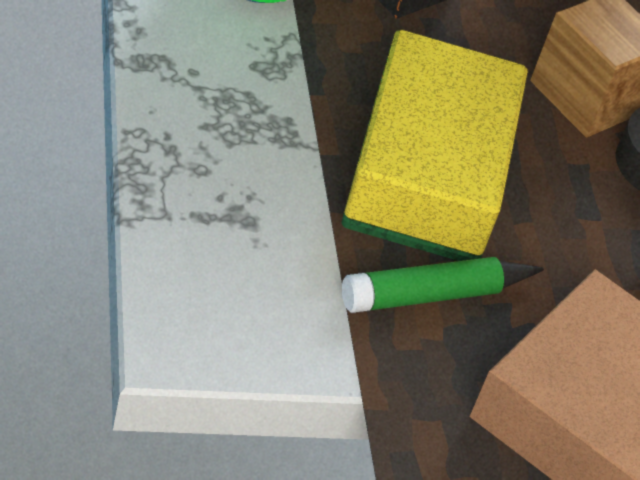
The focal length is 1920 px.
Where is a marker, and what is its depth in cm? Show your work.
Location: (431, 283)
Opposite edges: (440, 263), (445, 299)
Span in pixels = sqrt((445 - 440)^2 + (299 - 263)^2) = 36 px
Physical span ≈ 1.6 cm
Distance = focal length * physical span / span in pixels = 1920 * 1.6 / 36 = 85.3 cm
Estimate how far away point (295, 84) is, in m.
0.907
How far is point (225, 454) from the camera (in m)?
1.898
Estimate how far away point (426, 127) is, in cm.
84.9
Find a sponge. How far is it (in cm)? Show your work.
Location: (437, 148)
Opposite edges: (368, 127), (508, 167)
Span in pixels = sqrt((508 - 368)^2 + (167 - 127)^2) = 146 px
Physical span ≈ 6.4 cm
Distance = focal length * physical span / span in pixels = 1920 * 6.4 / 146 = 84.2 cm
